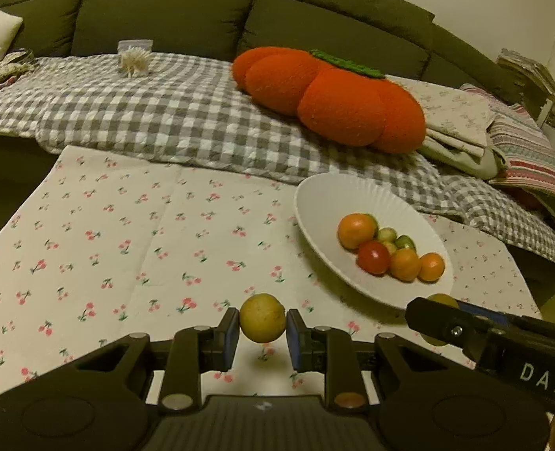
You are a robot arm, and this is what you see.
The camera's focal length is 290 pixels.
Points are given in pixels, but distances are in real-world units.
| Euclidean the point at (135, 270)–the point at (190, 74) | 47 cm |
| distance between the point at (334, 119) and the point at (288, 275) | 22 cm |
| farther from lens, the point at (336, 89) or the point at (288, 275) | The point at (336, 89) |
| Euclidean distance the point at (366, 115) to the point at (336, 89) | 5 cm |
